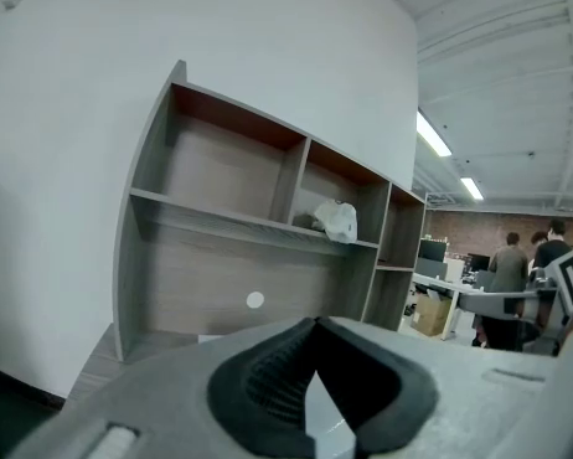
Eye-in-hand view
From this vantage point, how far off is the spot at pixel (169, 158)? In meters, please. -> approximately 0.406 m
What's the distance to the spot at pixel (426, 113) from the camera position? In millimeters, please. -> approximately 1768 mm
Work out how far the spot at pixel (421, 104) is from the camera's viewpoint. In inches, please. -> approximately 65.7 in
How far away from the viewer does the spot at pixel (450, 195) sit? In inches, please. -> approximately 140.5 in
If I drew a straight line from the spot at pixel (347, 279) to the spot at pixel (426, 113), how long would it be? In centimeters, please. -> approximately 256.6 cm
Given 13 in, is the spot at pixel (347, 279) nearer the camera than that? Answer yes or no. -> no
